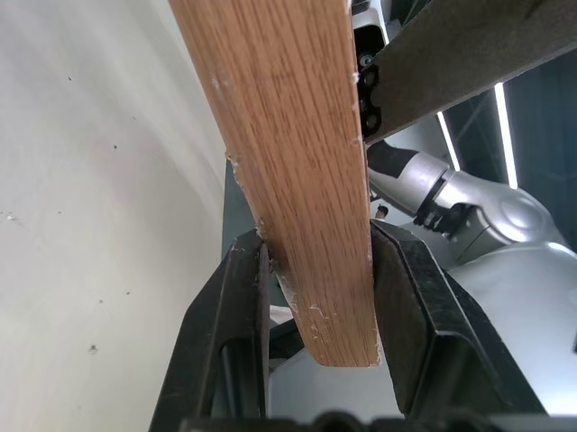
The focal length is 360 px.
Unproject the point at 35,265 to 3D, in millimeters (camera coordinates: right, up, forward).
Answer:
(-106, -20, 147)

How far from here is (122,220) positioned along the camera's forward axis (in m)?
0.206

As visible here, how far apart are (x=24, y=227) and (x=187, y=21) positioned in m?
0.129

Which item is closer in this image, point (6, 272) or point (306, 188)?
point (306, 188)

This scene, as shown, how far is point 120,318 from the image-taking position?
181mm

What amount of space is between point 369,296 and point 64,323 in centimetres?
13.1

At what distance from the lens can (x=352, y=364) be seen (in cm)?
12.7

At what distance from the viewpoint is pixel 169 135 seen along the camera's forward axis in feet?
0.960

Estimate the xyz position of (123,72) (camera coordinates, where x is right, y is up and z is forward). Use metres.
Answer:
(-0.118, 0.104, 0.252)

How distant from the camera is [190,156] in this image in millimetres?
319

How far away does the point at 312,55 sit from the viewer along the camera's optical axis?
0.215 ft

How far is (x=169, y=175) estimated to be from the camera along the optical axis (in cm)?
27.1

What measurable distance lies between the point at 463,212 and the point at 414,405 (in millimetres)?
322

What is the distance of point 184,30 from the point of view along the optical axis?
0.220 ft

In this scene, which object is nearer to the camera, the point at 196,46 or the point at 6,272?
the point at 196,46

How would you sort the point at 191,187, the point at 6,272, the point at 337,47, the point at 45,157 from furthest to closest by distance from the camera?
the point at 191,187 → the point at 45,157 → the point at 6,272 → the point at 337,47

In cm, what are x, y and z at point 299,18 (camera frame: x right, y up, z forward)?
(0.2, 3.5, 6.3)

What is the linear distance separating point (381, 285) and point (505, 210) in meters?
0.313

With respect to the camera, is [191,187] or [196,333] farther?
[191,187]

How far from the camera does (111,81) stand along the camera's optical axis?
0.774ft

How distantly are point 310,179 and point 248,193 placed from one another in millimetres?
16

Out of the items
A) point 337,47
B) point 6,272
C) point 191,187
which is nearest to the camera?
point 337,47

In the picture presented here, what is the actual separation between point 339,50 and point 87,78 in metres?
0.207
